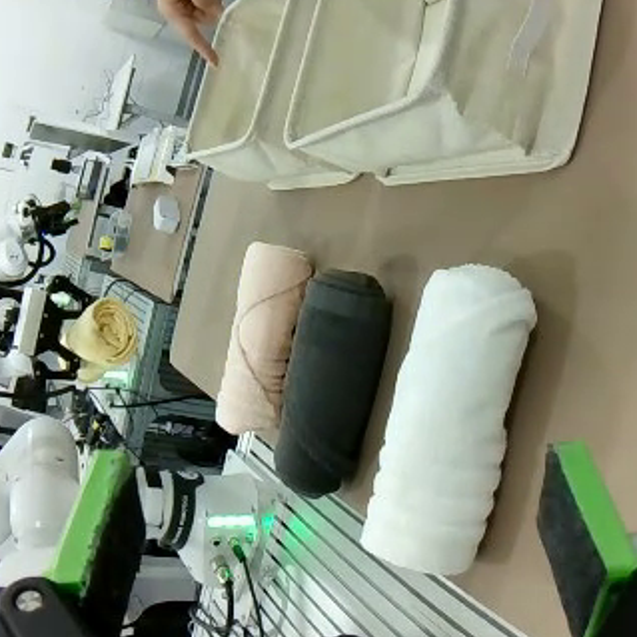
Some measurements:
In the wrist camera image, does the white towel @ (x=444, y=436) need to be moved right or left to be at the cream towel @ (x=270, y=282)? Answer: left
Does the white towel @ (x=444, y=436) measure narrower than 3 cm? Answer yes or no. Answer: no
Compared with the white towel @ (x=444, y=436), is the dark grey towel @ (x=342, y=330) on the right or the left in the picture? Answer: left
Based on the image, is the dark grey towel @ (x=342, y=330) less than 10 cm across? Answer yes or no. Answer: yes
